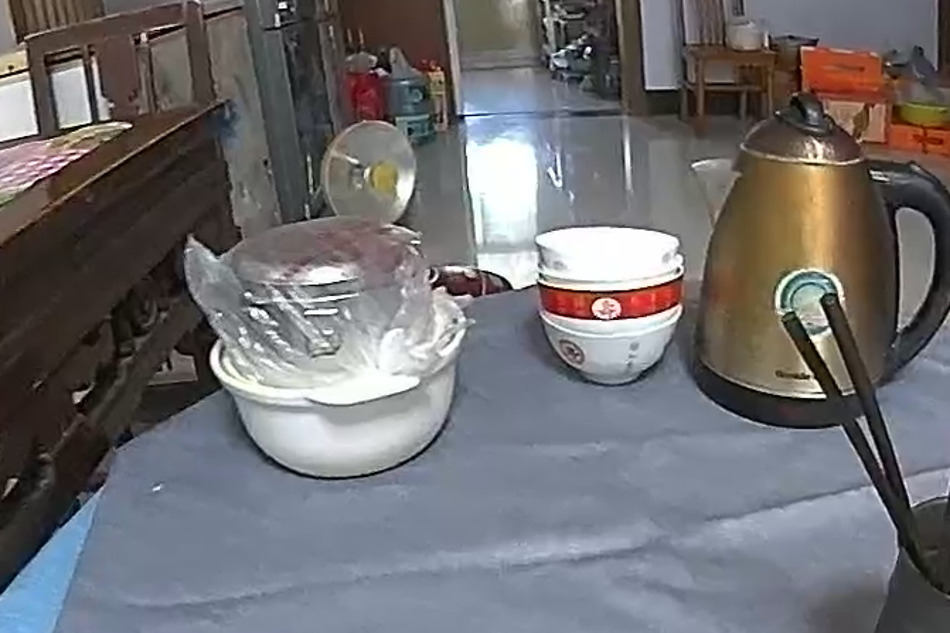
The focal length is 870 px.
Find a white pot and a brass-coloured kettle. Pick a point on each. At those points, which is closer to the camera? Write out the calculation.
White pot: at (320, 439), depth ≈ 59.6 cm
Brass-coloured kettle: at (807, 221), depth ≈ 54.0 cm
Compare the depths: 54.0 < 59.6
Closer to the camera: brass-coloured kettle
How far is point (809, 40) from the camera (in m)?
4.00
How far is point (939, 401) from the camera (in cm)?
59.9
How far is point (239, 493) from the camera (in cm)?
62.0
